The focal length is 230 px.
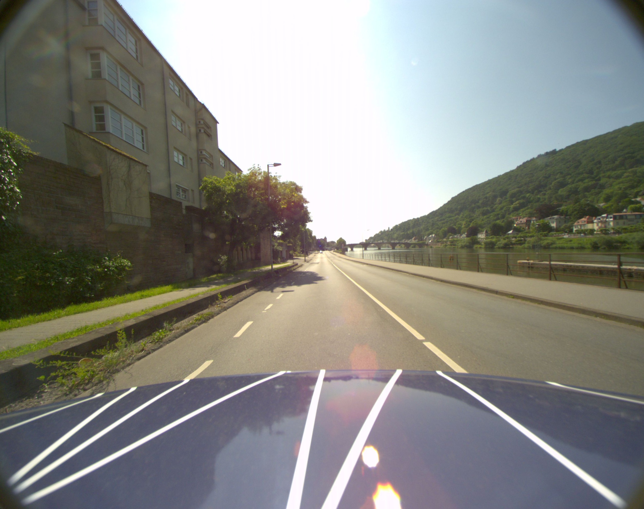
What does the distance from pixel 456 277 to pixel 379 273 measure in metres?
5.84

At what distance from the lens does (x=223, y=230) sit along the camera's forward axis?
19.2 meters

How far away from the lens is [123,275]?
28.1 feet

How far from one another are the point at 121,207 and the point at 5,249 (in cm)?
373

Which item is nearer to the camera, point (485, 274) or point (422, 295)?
point (422, 295)

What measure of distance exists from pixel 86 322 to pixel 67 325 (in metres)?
0.30

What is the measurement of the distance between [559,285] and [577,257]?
1.22 m

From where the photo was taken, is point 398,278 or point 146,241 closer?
point 146,241

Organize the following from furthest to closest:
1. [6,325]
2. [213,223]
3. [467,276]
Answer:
[213,223] > [467,276] > [6,325]

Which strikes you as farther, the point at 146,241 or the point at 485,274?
the point at 485,274

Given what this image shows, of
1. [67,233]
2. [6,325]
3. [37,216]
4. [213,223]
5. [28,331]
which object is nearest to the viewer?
[28,331]

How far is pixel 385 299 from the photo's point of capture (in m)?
7.85

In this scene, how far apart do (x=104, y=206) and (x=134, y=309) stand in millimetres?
4791

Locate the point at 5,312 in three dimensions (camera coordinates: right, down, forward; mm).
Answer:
(-7429, 1285, 5282)

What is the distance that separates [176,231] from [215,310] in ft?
28.8

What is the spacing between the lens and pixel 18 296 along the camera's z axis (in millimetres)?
5534

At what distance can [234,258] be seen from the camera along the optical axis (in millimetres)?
22075

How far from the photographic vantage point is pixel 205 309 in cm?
663

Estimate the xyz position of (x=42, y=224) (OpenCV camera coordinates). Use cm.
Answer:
(-851, -98, 685)

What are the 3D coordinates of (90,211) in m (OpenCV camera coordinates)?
(-8.51, -1.65, 8.25)

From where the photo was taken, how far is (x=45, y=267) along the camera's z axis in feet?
20.3

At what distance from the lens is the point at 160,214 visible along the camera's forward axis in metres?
11.8

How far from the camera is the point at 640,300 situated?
5892 mm
